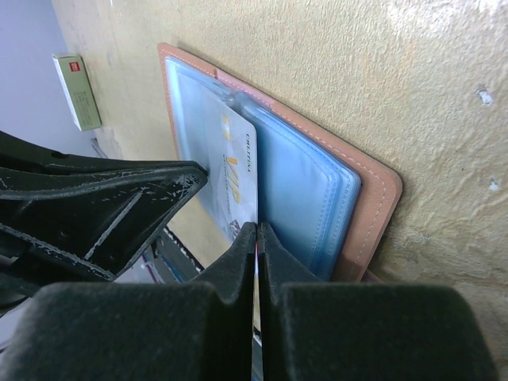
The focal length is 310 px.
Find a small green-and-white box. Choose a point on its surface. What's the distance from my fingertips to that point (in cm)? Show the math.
Where the fingertips would meet: at (256, 227), depth ≈ 15.0 cm
Small green-and-white box: at (69, 65), depth ≈ 45.9 cm
Ahead = object depth - fingertip depth = 45.9 - 15.0 = 30.9 cm
Right of the fingertips ≈ -28.2 cm
Down from the fingertips ≈ -20.9 cm
Distance = √(ahead² + right² + down²) = √(30.9² + (-28.2)² + (-20.9)²) = 46.8 cm
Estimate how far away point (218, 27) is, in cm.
13.8
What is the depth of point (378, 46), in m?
0.080
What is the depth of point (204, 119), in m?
0.162
